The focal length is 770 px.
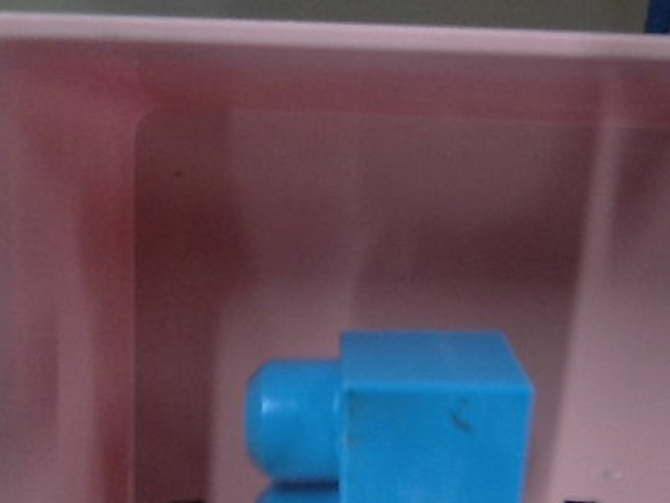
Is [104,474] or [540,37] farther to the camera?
[104,474]

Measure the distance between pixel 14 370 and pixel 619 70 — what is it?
0.135 m

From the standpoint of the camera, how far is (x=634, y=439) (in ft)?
0.818

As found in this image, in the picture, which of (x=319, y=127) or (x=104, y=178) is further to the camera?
(x=319, y=127)

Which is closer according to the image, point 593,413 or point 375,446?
point 375,446

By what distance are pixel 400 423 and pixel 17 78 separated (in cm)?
11.2

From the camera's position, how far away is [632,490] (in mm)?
252

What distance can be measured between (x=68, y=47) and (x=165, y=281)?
4.43 inches

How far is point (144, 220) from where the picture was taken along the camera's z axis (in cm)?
23.6

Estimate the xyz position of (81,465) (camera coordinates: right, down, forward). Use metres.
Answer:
(-0.068, 0.058, 0.207)

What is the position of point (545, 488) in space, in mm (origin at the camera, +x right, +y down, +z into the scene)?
(69, 78, 251)

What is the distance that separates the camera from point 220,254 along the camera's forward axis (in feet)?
0.780

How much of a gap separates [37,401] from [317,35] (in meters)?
0.106

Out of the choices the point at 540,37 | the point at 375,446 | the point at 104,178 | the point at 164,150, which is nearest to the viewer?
the point at 540,37

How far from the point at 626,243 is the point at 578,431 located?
63mm

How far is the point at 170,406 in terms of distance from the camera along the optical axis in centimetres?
24.5

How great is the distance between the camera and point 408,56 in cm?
13.5

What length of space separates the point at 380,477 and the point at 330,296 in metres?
0.071

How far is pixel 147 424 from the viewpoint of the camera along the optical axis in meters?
0.245

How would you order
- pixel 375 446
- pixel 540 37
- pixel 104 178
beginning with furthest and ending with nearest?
pixel 104 178 → pixel 375 446 → pixel 540 37

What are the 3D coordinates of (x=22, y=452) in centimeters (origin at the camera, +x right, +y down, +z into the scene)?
(-6.9, 4.5, 16.9)

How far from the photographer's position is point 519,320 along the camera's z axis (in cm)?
24.3

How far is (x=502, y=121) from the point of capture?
0.233 meters
